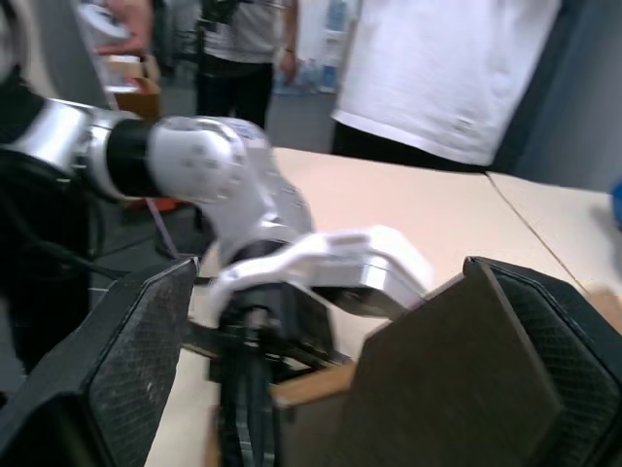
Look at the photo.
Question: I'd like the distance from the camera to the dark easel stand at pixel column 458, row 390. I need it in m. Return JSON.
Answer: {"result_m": 0.090}

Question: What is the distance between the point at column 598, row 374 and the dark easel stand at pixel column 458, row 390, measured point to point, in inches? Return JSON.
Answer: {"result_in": 1.4}

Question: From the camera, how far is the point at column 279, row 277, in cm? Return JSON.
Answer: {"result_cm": 20.3}

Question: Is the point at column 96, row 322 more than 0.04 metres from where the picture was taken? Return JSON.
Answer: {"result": true}

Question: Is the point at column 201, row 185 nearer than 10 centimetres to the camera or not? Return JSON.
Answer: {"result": false}

